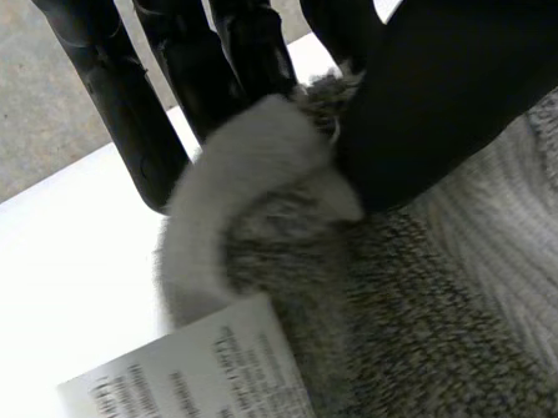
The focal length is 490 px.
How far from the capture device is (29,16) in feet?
1.460

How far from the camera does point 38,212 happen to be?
417mm

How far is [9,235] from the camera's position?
1.314 feet

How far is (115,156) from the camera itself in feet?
1.490

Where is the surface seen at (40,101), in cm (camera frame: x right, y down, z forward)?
(-22.5, -10.2, 47.3)

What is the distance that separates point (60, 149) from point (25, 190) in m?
0.052

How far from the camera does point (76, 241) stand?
0.334 meters

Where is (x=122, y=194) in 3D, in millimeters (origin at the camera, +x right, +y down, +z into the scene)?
(-114, -11, 368)

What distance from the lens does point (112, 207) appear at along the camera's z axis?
35.3 cm

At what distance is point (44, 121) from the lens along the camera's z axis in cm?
48.0

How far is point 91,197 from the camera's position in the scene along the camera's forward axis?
1.274 feet

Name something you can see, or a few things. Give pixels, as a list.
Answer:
- ribbed woven band (556, 270)
- white printed care label (209, 407)
